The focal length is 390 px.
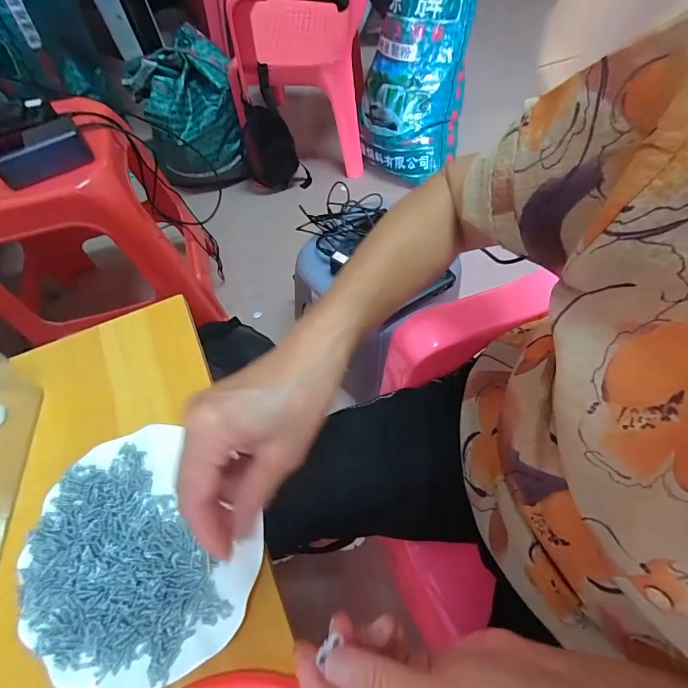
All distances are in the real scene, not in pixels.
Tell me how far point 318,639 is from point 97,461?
0.540m

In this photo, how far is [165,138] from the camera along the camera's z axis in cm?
100.3

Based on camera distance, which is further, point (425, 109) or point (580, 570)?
point (425, 109)

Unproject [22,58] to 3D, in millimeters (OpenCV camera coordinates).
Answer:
(-718, -637, 869)

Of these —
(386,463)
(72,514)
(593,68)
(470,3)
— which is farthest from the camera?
(470,3)

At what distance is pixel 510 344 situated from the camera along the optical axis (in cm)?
43.5

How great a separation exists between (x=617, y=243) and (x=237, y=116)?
105.7 cm

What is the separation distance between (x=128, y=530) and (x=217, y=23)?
5.575ft

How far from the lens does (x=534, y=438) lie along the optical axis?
0.309 meters

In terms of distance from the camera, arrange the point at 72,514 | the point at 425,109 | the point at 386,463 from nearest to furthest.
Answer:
the point at 72,514, the point at 386,463, the point at 425,109

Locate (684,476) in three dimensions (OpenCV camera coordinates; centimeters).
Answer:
(17.0, 6.6, 19.4)

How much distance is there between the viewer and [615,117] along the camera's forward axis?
7.53 inches

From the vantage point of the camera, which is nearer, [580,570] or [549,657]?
[549,657]

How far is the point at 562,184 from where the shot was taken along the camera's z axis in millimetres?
230

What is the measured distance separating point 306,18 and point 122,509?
1250mm

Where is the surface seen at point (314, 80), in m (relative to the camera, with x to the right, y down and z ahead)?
(-0.073, -0.654, 0.965)

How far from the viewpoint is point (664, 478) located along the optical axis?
0.203m

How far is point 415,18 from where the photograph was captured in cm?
84.1

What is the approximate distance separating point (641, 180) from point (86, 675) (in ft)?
1.438

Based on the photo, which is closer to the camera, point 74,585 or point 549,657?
point 549,657

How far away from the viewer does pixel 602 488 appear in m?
0.248

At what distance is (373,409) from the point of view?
1.517 ft

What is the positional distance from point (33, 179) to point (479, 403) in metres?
0.694
